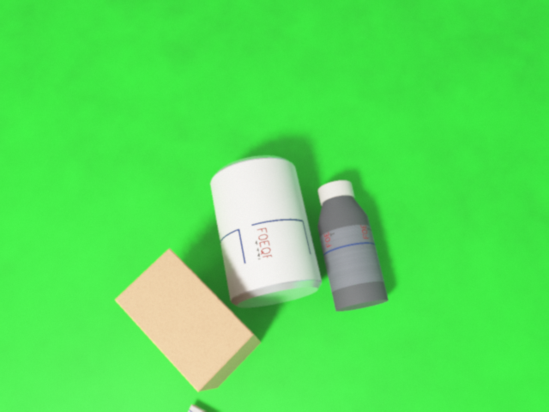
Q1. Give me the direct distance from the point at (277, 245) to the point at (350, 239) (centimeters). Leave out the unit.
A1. 6.6

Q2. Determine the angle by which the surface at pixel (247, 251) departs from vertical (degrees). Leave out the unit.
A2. 65

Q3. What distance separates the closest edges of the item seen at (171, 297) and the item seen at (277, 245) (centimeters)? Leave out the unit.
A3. 0.5

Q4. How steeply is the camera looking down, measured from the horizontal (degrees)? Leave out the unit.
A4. 71

